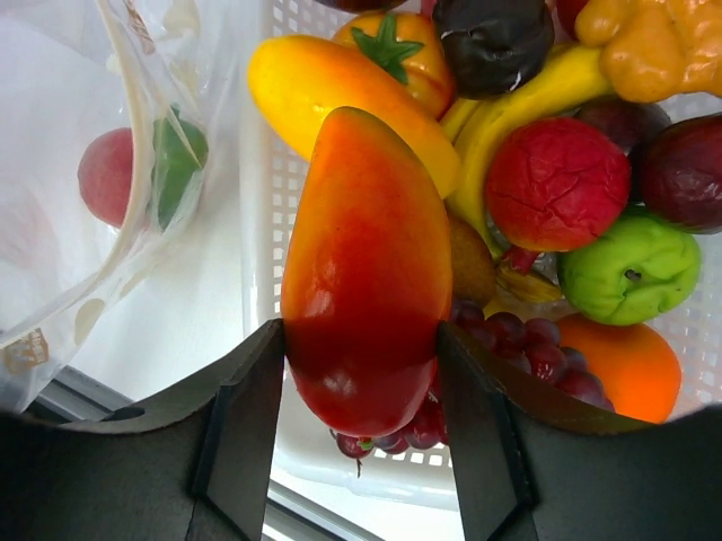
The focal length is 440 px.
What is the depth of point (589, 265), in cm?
22.8
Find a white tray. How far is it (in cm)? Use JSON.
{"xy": [414, 476], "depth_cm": 23.3}
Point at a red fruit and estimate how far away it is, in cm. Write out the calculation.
Pixel: (106, 162)
Endpoints: (102, 220), (107, 132)
Size in the image = sqrt((107 - 102)^2 + (220 - 132)^2) = 88 px
Real size: about 6.3 cm
Depth = focal length * real size / size in the image = 440 * 6.3 / 88 = 31.5 cm
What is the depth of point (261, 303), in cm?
24.8
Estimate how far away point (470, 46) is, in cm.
19.8
